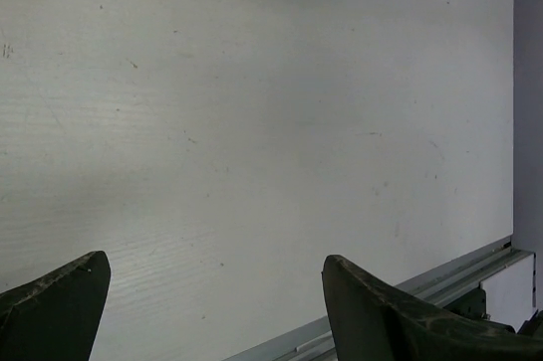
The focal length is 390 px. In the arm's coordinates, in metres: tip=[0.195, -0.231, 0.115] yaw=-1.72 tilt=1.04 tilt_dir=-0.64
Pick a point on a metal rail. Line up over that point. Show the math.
Metal rail: at (315, 339)
Where the gripper would land: (113, 245)
Offset right in the picture ≈ 0.185 m
Offset up in the picture ≈ -0.094 m
Picture right, in the arm's axes = (cos(yaw), sin(yaw)) = (cos(-1.72), sin(-1.72)) = (-0.149, -0.989)
Picture up, in the arm's axes = (-sin(yaw), cos(yaw)) = (0.989, -0.149)
Move = offset right * picture right + offset up * picture up = 0.185 * (-0.149, -0.989) + (-0.094) * (0.989, -0.149) = (-0.121, -0.169) m
New position = tip + move = (0.195, -0.231) + (-0.121, -0.169) = (0.074, -0.400) m
Distance to move = sqrt((-0.121)^2 + (-0.169)^2) = 0.208 m
Lined up before the move (within 0.02 m)? 0.208 >= 0.02, so no
